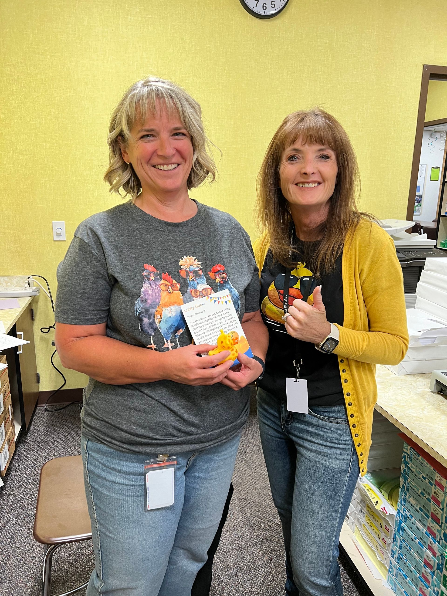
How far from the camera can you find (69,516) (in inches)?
50.2

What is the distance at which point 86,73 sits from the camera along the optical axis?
2.70 metres

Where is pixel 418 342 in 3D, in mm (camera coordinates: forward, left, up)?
(1616, -736, -168)

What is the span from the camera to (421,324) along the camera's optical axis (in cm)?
171

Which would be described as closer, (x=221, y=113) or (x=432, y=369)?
(x=432, y=369)

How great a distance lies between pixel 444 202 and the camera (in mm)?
5172

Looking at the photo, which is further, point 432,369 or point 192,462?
point 432,369

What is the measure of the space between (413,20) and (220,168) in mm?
1732

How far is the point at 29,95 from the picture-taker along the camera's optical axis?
8.73 feet

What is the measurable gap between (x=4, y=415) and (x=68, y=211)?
1.38 metres

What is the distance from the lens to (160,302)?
927mm

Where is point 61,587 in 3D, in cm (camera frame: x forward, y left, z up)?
(163, 62, -110)

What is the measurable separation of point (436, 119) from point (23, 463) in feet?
18.5

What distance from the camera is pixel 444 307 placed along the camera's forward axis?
5.89ft

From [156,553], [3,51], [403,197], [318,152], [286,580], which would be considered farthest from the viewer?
[403,197]

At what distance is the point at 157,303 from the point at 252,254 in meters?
0.33

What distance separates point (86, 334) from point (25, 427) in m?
2.01

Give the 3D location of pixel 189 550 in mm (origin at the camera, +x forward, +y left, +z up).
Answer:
(1071, 86, -631)

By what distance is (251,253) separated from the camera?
1138 millimetres

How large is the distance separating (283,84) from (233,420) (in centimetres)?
265

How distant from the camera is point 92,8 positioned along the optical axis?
2.62 metres

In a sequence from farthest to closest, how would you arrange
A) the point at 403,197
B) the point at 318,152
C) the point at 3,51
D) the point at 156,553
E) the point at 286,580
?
the point at 403,197
the point at 3,51
the point at 286,580
the point at 318,152
the point at 156,553

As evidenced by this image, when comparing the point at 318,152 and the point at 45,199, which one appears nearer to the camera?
the point at 318,152
